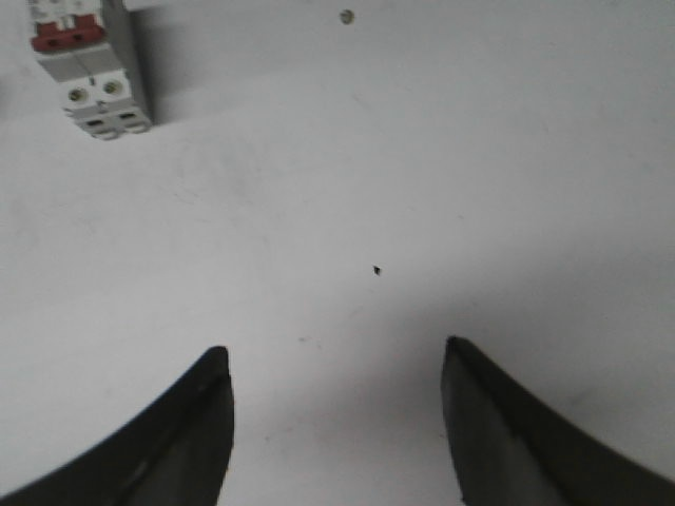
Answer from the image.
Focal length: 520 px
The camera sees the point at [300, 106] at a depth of 13 in.
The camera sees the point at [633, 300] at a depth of 12 in.
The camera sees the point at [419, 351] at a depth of 12 in.
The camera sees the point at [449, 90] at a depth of 13 in.
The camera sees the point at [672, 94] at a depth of 13 in.
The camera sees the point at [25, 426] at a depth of 11 in.
